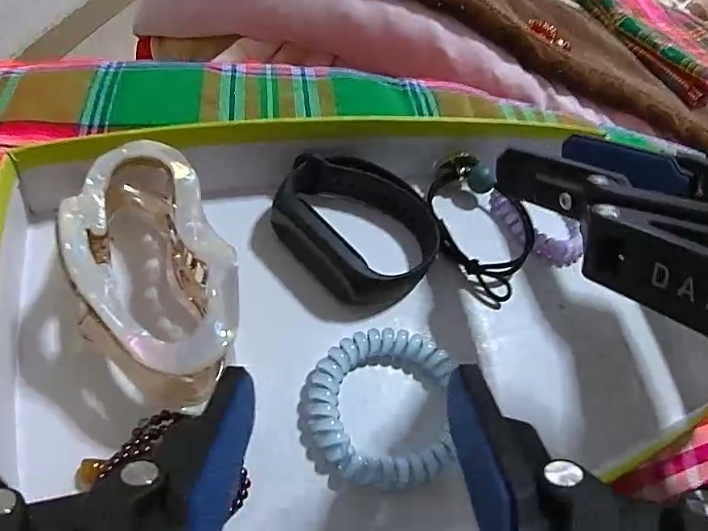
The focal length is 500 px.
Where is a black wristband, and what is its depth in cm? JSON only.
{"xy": [322, 250], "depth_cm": 17.0}
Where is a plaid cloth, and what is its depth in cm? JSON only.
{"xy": [697, 61], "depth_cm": 48.5}
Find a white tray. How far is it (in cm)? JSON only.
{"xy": [612, 380], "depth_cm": 18.2}
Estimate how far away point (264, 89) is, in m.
0.236
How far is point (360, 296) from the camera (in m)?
0.170
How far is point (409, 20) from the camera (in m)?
0.363
